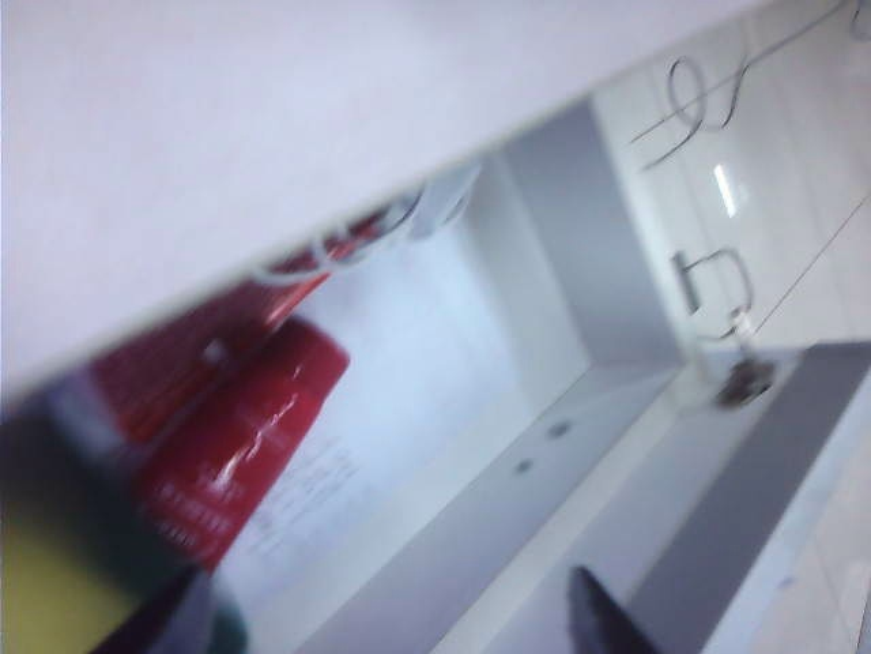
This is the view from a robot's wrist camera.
### Distance from the end of the fingers to the red tube at (237, 443), please.
roughly 14.6 centimeters

### How far forward along the gripper's axis does the drawer at (572, 448) sit relative to the gripper's fingertips?
roughly 18.3 centimeters

### does the gripper need to shift left to line up with the drawer at (572, 448)
no

